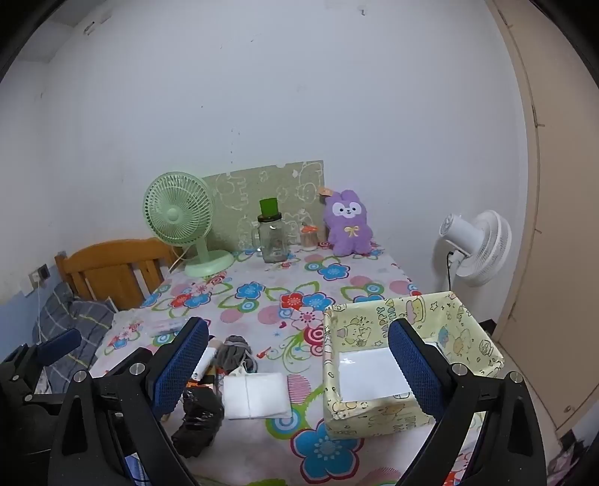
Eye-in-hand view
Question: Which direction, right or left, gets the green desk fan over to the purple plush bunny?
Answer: Right

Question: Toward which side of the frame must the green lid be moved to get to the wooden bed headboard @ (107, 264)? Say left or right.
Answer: Left

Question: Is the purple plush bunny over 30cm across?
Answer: No

